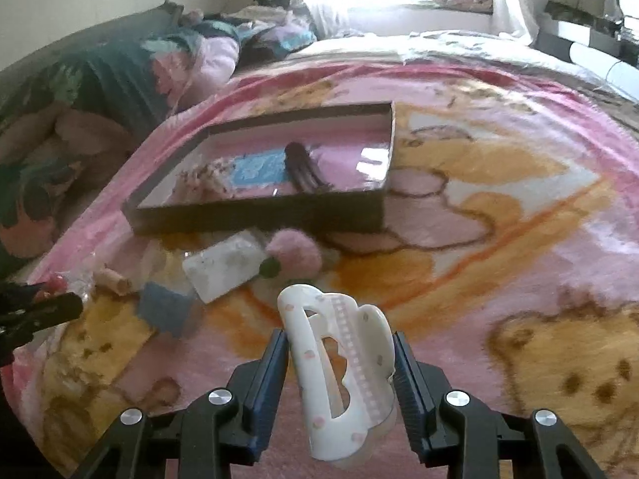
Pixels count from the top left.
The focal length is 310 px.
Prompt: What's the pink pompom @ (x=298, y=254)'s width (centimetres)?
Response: I'd put it at 2.8cm.

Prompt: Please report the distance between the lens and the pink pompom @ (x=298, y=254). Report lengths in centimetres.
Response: 19.9cm, roughly.

